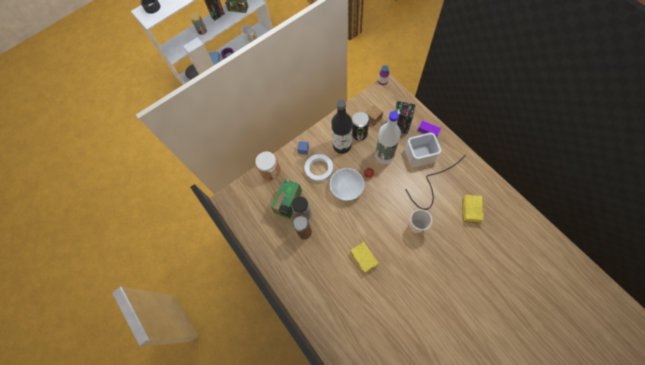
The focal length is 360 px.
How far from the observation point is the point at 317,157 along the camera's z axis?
1.438 m

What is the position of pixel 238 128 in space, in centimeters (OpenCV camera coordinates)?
(-39.9, -25.8, 171.4)

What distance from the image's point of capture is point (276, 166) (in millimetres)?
1376

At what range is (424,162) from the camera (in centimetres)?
139.5

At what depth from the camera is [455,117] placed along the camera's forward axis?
6.147 ft

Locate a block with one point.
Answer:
(429, 128)

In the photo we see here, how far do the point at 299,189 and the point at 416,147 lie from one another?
50.2cm

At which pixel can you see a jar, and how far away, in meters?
[268, 166], 1.354 meters

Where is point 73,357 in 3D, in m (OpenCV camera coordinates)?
(-1.435, 1.006, 2.082)

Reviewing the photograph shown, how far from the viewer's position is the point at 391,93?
1.556 meters

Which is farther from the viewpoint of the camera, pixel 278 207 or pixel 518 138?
pixel 518 138

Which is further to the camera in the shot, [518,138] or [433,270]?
[518,138]

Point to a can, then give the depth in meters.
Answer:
(360, 125), 1.369 meters

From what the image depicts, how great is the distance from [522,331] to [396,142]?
748mm

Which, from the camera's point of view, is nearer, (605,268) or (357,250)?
(357,250)

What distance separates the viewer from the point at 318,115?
2.117 metres

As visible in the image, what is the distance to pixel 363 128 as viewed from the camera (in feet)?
4.553

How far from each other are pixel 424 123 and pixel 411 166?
0.629 ft

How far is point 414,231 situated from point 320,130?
22.06 inches

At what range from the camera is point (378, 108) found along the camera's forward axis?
1472 millimetres
